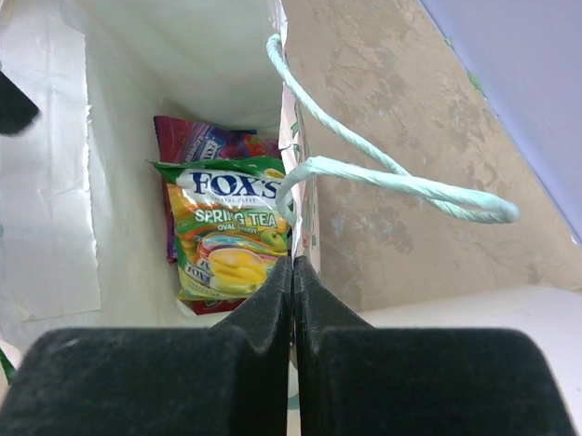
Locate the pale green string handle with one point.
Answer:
(392, 182)

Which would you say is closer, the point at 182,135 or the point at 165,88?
the point at 165,88

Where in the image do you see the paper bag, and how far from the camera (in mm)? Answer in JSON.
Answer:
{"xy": [47, 182], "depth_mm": 196}

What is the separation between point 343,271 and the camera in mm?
405

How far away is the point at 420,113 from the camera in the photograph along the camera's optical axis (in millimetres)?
440

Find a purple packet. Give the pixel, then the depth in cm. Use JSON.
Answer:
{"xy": [201, 140], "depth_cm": 34.2}

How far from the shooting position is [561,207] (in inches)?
17.23

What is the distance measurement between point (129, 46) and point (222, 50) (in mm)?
61

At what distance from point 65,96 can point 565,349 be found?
0.313m

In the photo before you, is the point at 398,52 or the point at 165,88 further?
the point at 398,52

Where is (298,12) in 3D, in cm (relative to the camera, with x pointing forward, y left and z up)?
(44.8, -0.9, 25.1)

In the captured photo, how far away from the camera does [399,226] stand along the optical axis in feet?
1.368

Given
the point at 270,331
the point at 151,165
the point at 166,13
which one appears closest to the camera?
the point at 270,331

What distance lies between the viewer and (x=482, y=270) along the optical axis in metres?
0.416

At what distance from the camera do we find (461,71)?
1.484 feet

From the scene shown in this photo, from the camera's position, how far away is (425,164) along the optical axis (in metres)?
0.430

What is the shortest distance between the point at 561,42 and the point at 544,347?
318 mm

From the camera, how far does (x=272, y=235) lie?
29.6cm

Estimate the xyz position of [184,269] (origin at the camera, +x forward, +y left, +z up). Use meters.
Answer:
(0.303, 0.088, -0.043)
